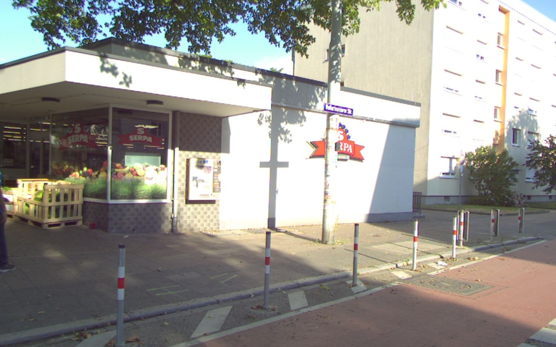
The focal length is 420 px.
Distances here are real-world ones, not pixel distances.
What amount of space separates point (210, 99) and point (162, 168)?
2.40m

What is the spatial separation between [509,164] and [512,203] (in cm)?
259

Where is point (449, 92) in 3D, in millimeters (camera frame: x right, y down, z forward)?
(10992, -5020, 29030)

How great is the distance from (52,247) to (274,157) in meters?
6.71

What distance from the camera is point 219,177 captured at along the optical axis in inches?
426

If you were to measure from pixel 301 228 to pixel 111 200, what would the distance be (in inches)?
222

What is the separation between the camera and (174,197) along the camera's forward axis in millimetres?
10228

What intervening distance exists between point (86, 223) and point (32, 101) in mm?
3007

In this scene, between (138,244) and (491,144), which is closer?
(138,244)

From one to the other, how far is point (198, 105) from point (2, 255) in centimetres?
526

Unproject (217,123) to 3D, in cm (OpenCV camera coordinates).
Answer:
(-162, -129, 1106)

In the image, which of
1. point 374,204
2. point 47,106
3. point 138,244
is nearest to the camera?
point 138,244

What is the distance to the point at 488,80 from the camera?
1292 inches

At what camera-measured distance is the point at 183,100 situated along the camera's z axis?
8.95m

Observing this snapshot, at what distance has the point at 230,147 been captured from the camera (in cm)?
1140

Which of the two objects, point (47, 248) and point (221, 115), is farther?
point (221, 115)

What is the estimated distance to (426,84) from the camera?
28.1 metres

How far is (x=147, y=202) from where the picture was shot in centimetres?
981

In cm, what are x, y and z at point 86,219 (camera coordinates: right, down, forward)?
(-463, 107, 966)

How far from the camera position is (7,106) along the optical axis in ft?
32.6

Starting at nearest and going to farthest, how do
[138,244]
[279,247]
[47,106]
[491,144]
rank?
[138,244], [279,247], [47,106], [491,144]

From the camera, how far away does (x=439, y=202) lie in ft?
93.2

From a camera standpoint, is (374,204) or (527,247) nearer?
(527,247)
